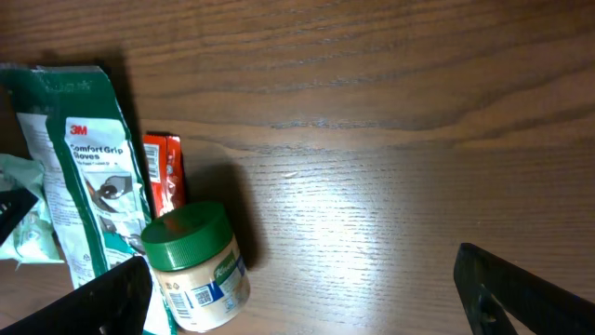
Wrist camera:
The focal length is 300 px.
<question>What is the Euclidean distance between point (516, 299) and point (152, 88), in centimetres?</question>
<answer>approximately 25.4 centimetres</answer>
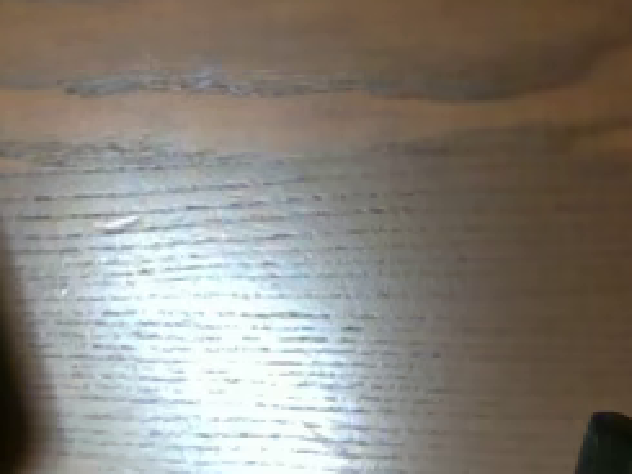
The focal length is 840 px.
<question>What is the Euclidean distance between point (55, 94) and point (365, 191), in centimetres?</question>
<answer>approximately 8.5 centimetres</answer>
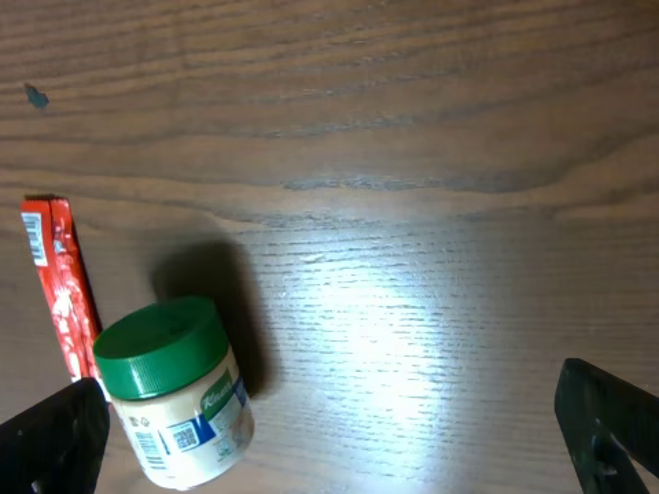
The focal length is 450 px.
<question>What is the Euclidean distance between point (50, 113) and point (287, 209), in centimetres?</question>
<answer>approximately 14.4 centimetres</answer>
